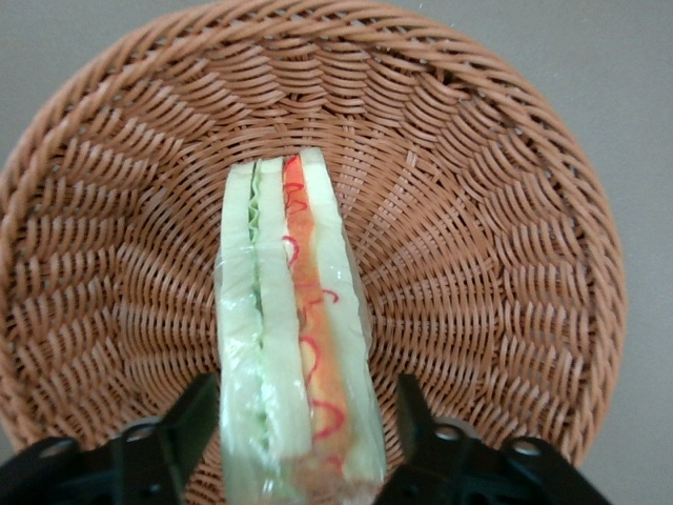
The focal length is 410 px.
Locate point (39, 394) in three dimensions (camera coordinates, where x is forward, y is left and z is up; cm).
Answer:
(19.8, 14.7, -6.6)

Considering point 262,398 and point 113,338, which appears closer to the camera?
point 262,398

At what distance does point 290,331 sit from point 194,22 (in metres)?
0.13

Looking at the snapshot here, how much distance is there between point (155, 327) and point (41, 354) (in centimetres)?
5.2

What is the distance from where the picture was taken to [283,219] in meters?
0.17

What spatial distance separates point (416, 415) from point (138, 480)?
0.247 feet

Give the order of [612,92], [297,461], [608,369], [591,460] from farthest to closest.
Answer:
[591,460], [612,92], [608,369], [297,461]

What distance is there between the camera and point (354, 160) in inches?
8.48

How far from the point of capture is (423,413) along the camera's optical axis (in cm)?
12.3

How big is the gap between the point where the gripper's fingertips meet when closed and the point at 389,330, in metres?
0.08

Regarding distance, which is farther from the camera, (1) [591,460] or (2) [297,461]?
(1) [591,460]

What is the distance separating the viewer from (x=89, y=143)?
7.10 inches

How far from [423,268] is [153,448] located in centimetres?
15.7

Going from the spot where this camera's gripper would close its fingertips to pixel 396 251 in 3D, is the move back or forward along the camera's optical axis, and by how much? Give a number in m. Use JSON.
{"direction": "forward", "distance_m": 0.059}

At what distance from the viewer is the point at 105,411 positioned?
222 mm

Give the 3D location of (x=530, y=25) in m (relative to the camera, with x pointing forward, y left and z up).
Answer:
(0.214, -0.101, 0.123)

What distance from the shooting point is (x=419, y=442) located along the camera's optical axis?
11.0 cm

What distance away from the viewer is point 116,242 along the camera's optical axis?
222 mm

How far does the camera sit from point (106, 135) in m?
0.18

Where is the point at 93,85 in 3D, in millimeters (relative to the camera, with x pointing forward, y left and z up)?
(166, 101, 70)

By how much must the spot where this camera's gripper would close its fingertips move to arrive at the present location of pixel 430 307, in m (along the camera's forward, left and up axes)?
(0.064, -0.063, 0.025)

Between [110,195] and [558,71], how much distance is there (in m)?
0.24

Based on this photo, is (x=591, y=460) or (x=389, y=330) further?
(x=591, y=460)

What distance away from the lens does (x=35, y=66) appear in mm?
219

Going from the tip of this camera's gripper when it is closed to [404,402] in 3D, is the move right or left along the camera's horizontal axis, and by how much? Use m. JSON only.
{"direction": "right", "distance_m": 0.033}

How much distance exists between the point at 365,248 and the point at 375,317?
3.9 centimetres

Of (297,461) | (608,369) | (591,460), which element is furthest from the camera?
(591,460)
